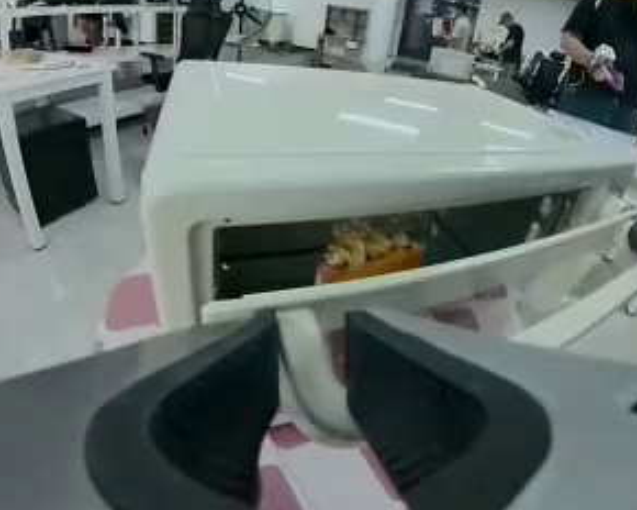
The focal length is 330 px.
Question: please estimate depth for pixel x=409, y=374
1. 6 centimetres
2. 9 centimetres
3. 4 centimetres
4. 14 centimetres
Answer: 2.

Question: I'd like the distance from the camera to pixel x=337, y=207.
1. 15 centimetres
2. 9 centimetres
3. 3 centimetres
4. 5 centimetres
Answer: 1.

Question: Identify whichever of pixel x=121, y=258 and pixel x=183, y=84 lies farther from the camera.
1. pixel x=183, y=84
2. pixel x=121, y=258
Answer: 2.

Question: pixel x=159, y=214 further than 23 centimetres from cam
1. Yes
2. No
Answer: 2.

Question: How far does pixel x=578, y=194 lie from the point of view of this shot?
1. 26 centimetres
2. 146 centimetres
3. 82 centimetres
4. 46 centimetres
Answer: 1.

